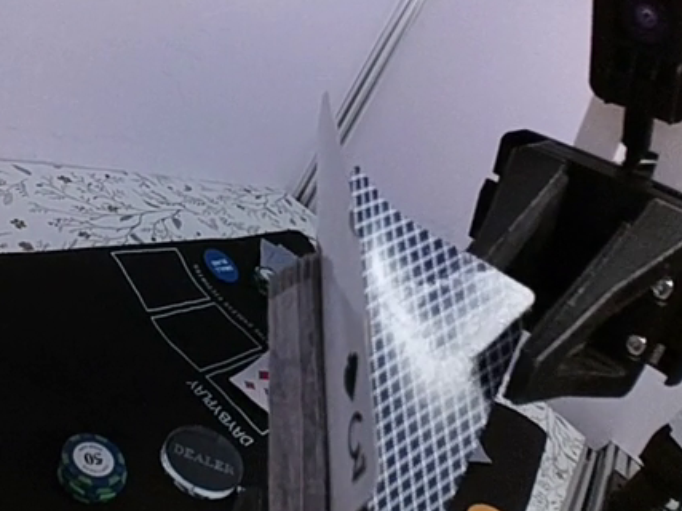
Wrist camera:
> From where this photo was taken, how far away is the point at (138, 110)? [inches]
about 26.7 in
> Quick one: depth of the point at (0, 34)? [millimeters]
about 468 mm
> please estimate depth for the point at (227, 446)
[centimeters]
about 37.9 cm
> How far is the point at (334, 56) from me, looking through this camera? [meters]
about 0.910 m
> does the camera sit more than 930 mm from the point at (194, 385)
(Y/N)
N
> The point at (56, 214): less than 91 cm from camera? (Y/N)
Y
